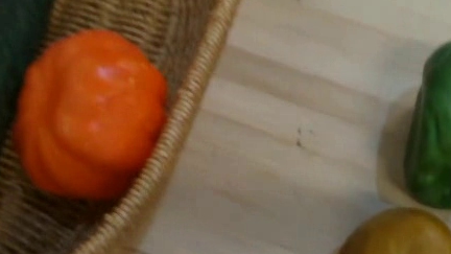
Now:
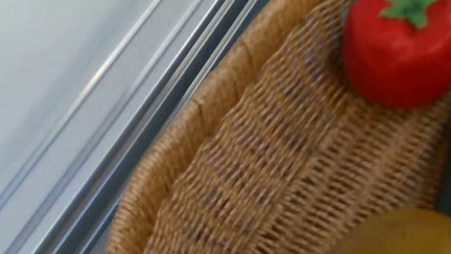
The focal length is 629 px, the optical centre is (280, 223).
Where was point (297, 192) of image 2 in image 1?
out of view
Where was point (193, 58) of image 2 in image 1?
out of view
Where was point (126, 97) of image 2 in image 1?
out of view
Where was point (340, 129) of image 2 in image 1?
out of view
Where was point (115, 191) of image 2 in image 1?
out of view
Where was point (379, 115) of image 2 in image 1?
out of view
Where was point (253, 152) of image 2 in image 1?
out of view
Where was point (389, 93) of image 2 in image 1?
out of view
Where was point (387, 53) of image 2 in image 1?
out of view
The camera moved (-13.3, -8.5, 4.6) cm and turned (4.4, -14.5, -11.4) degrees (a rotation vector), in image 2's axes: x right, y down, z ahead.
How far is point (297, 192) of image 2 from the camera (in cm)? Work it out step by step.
Same point in image 1: out of view, so can't triangulate
Depth by eye ~ 36.7 cm
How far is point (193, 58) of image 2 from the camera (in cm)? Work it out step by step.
Same point in image 1: out of view, so can't triangulate
Depth by eye ~ 48.7 cm
